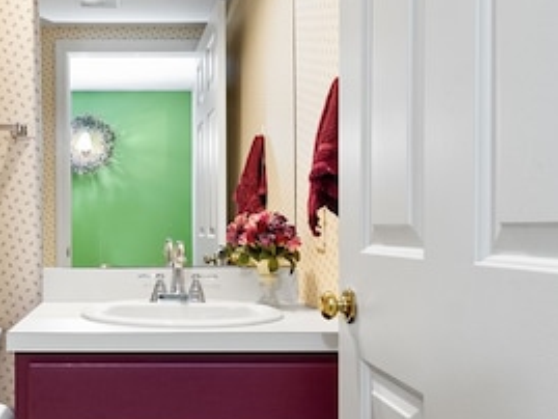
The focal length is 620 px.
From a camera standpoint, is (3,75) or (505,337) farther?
(3,75)

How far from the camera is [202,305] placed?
1.75 m

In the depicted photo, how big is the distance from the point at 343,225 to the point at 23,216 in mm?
1136

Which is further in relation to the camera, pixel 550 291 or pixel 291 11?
pixel 291 11

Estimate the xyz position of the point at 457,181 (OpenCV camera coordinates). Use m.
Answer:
(0.18, -0.03, 0.73)

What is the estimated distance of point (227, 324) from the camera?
56.6 inches

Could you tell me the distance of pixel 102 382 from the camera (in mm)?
1260

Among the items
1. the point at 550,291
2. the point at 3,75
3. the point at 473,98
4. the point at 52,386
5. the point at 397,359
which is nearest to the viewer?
the point at 550,291

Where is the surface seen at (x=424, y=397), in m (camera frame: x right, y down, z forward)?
(0.17, 0.23, 0.81)

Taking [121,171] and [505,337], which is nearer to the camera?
[505,337]

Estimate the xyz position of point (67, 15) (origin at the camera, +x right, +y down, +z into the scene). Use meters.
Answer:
(-0.66, -0.61, 1.85)

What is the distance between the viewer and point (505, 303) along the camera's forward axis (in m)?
0.66

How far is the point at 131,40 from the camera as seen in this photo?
1.89 m

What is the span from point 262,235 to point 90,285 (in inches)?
21.7

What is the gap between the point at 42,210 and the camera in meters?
1.81

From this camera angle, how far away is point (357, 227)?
3.40ft

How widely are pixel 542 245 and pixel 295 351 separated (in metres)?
0.81

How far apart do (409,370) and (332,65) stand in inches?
38.3

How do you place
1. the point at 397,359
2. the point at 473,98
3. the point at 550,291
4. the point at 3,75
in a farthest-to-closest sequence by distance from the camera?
1. the point at 3,75
2. the point at 397,359
3. the point at 473,98
4. the point at 550,291

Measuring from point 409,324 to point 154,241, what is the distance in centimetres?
118

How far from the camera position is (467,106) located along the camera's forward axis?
2.34 ft

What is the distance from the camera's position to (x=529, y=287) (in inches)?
24.5

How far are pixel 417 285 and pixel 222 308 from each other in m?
0.97
